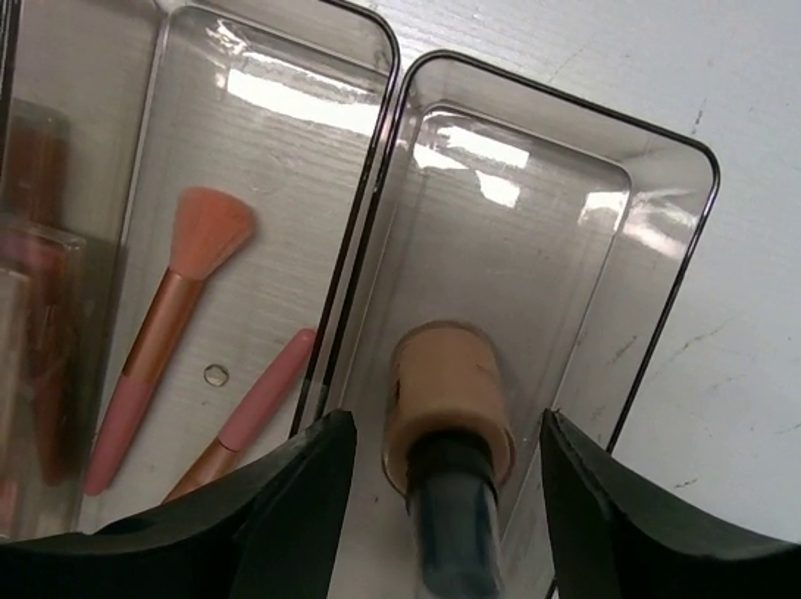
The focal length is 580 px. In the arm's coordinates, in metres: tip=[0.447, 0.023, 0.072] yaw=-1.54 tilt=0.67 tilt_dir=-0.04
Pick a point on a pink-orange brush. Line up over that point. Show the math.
Pink-orange brush: pixel (213, 226)
Going straight down, the gripper lands at: (446, 425)
Gap right in the picture ≈ -0.072 m
Gap up in the picture ≈ 0.049 m
Picture right, in the arm's axes = (cos(yaw), sin(yaw)) = (cos(-1.54), sin(-1.54)) = (0.031, -1.000)
Picture up, in the arm's axes = (-sin(yaw), cos(yaw)) = (1.000, 0.031)
Move = gap right * picture right + gap up * picture up = -0.072 * (0.031, -1.000) + 0.049 * (1.000, 0.031) = (0.047, 0.074) m
Goal = tip + move = (0.447, 0.023) + (0.047, 0.074) = (0.494, 0.097) m
Length of the move = sqrt(0.047^2 + 0.074^2) = 0.088 m
Lined up before the move (within 0.02 m)? 0.088 >= 0.02, so no
